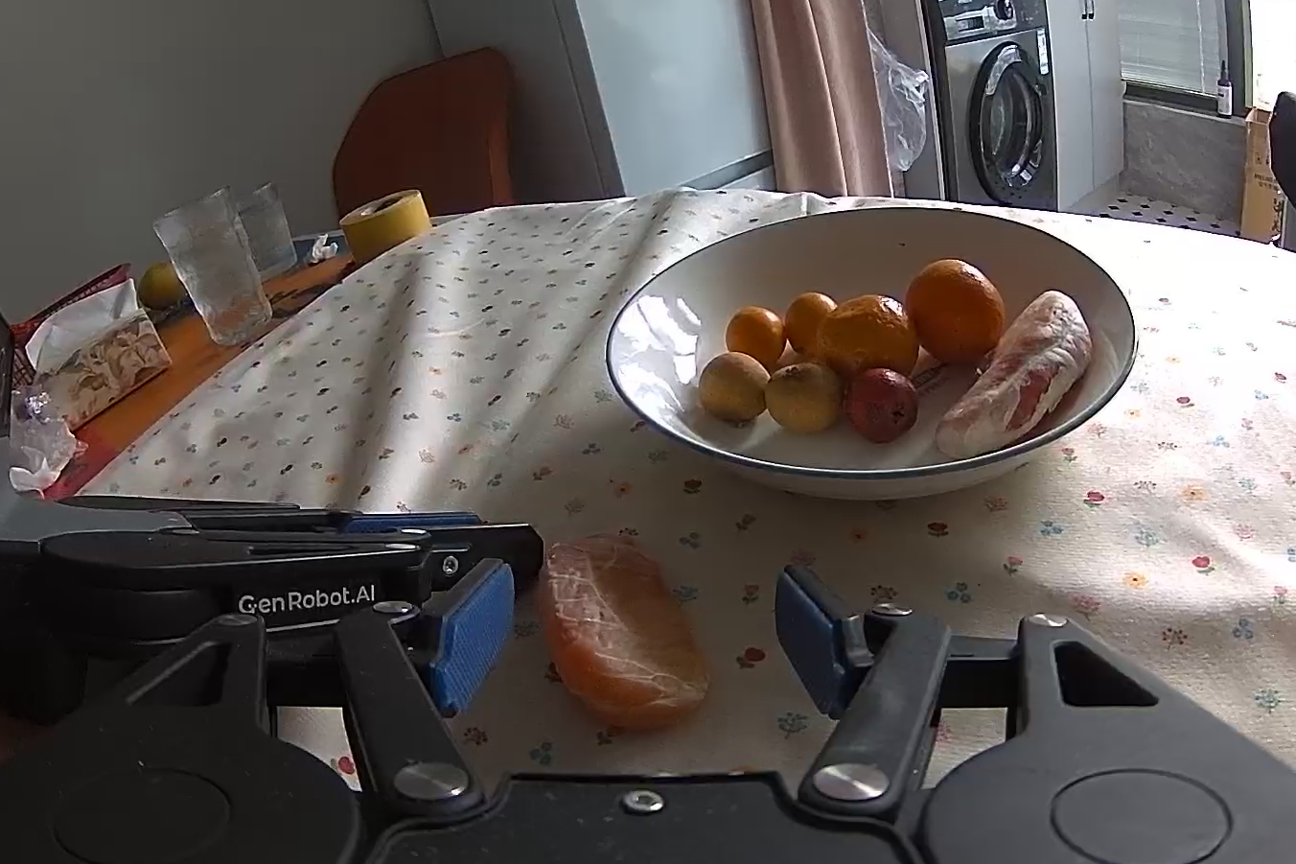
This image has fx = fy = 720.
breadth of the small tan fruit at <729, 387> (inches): 1.0
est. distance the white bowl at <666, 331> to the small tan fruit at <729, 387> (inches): 2.0
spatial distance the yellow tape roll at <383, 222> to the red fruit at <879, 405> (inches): 19.2
